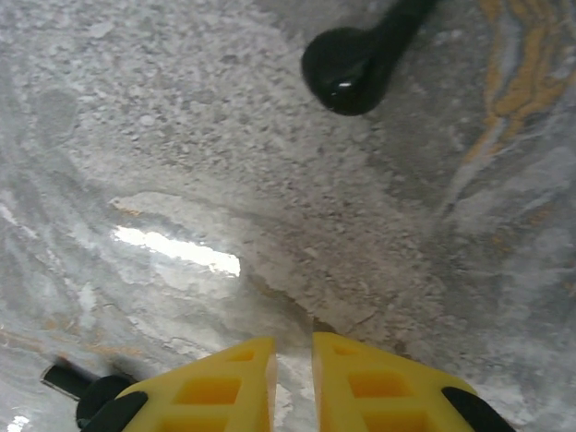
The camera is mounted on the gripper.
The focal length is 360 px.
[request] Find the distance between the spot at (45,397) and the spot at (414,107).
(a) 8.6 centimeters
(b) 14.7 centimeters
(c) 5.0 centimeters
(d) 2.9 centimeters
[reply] (b) 14.7 centimeters
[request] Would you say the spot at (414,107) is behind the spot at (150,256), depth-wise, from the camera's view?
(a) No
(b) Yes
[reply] (a) No
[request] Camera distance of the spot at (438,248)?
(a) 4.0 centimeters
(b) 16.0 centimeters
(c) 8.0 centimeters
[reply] (c) 8.0 centimeters
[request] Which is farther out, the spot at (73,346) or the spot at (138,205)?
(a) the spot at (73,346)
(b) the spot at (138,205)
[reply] (a) the spot at (73,346)
